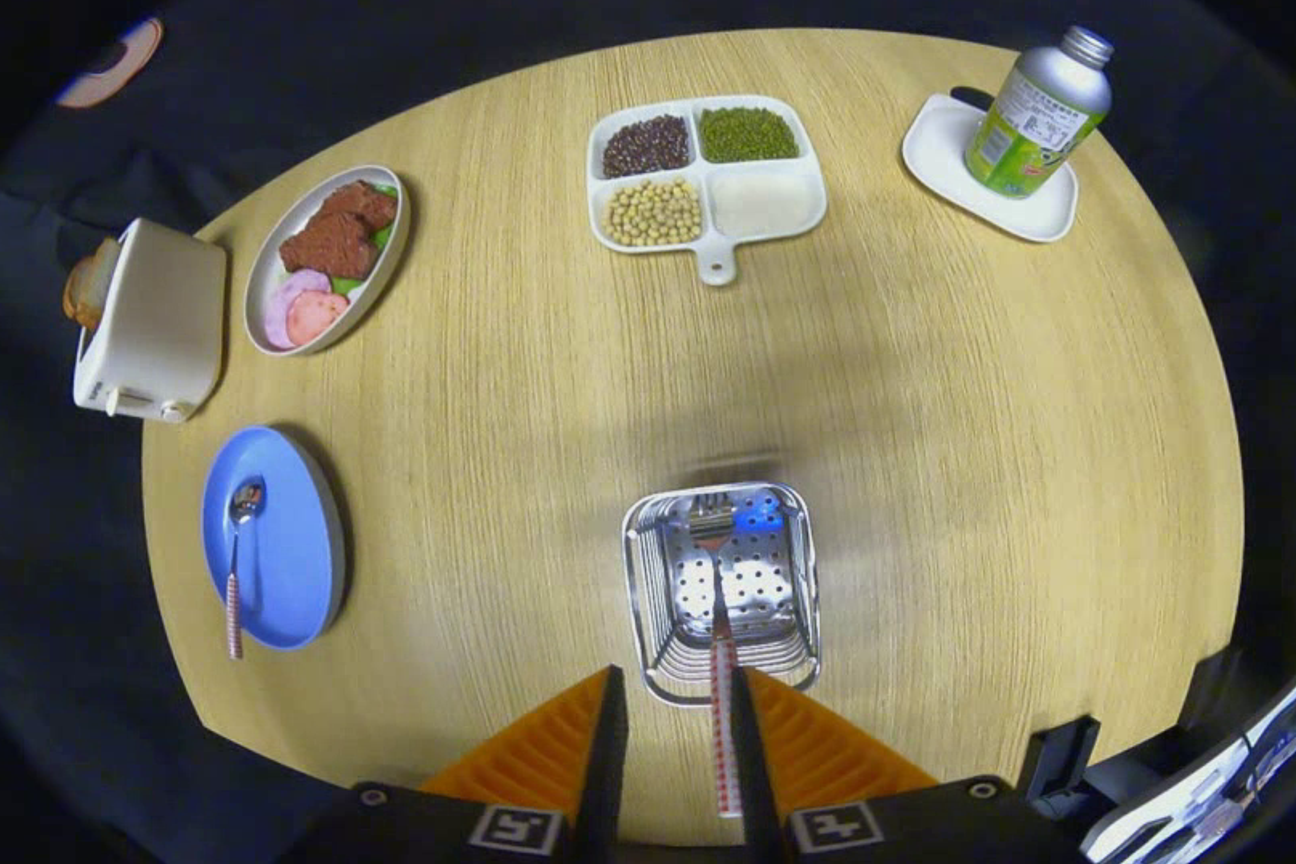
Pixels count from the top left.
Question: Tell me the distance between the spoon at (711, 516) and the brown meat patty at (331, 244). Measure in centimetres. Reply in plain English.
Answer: Somewhere around 40.0 centimetres.

